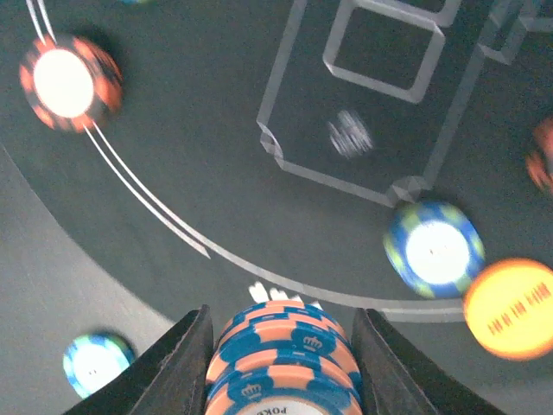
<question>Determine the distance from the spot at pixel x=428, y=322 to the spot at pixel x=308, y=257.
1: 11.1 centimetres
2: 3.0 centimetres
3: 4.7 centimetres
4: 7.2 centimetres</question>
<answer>4: 7.2 centimetres</answer>
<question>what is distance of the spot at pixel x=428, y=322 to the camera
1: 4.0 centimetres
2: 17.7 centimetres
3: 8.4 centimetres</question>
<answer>2: 17.7 centimetres</answer>
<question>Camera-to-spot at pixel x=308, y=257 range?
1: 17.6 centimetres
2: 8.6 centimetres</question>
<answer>1: 17.6 centimetres</answer>
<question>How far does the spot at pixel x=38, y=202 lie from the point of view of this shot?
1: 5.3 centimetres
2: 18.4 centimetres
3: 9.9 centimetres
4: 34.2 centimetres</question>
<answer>2: 18.4 centimetres</answer>
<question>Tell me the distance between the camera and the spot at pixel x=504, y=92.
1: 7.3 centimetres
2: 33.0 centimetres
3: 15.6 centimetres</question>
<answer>3: 15.6 centimetres</answer>
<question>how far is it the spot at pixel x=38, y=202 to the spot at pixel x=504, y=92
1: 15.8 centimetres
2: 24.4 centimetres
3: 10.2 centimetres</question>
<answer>2: 24.4 centimetres</answer>
